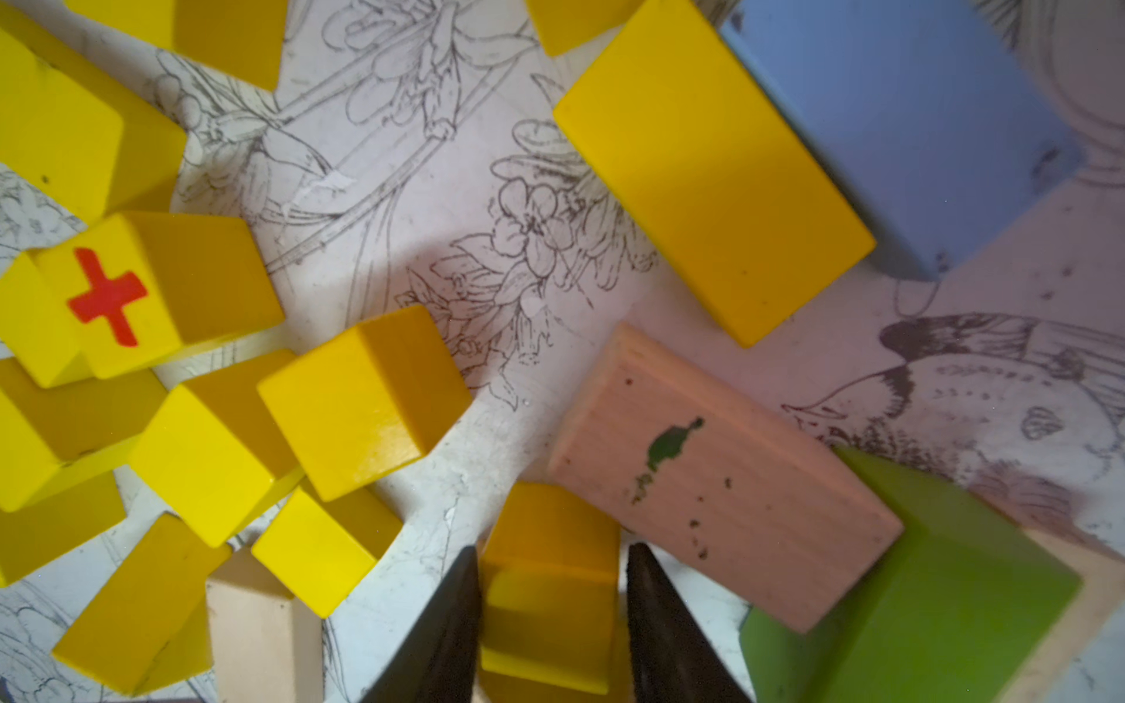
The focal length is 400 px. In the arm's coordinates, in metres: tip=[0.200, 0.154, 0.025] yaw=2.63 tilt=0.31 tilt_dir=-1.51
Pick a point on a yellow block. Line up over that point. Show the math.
Yellow block: at (665, 115)
Going straight down, the gripper lands at: (554, 570)
Offset right in the picture: about 0.021 m
Offset up in the picture: about 0.093 m
Picture right, in the arm's axes = (cos(yaw), sin(yaw)) = (cos(2.63), sin(2.63)) = (-0.872, 0.490)
Picture up, in the arm's axes = (-sin(yaw), cos(yaw)) = (-0.490, -0.872)
Move = offset right * picture right + offset up * picture up = 0.021 * (-0.872, 0.490) + 0.093 * (-0.490, -0.872) = (-0.064, -0.071) m
New position = tip + move = (0.200, 0.154) + (-0.064, -0.071) = (0.136, 0.083) m
Distance to move = sqrt((-0.064)^2 + (-0.071)^2) = 0.096 m
Already lined up (within 0.02 m)? 0.096 >= 0.02, so no
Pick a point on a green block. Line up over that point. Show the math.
Green block: at (935, 631)
Going straight down, the gripper lands at: (554, 570)
Offset right in the picture: about 0.072 m
Offset up in the picture: about 0.006 m, ignoring height (the point only appears below the landing spot because of the viewpoint)
Picture right, in the arm's axes = (cos(yaw), sin(yaw)) = (cos(2.63), sin(2.63)) = (-0.872, 0.490)
Picture up, in the arm's axes = (-sin(yaw), cos(yaw)) = (-0.490, -0.872)
Move = offset right * picture right + offset up * picture up = 0.072 * (-0.872, 0.490) + 0.006 * (-0.490, -0.872) = (-0.066, 0.030) m
New position = tip + move = (0.200, 0.154) + (-0.066, 0.030) = (0.134, 0.184) m
Distance to move = sqrt((-0.066)^2 + 0.030^2) = 0.072 m
Already lined up (within 0.02 m)? 0.072 >= 0.02, so no
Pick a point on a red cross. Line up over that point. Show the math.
Red cross: at (103, 301)
Going straight down, the gripper lands at: (554, 570)
Offset right in the picture: about -0.100 m
Offset up in the picture: about 0.059 m
Picture right, in the arm's axes = (cos(yaw), sin(yaw)) = (cos(2.63), sin(2.63)) = (-0.872, 0.490)
Picture up, in the arm's axes = (-sin(yaw), cos(yaw)) = (-0.490, -0.872)
Move = offset right * picture right + offset up * picture up = -0.100 * (-0.872, 0.490) + 0.059 * (-0.490, -0.872) = (0.058, -0.100) m
New position = tip + move = (0.200, 0.154) + (0.058, -0.100) = (0.258, 0.054) m
Distance to move = sqrt(0.058^2 + (-0.100)^2) = 0.116 m
Already lined up (within 0.02 m)? 0.116 >= 0.02, so no
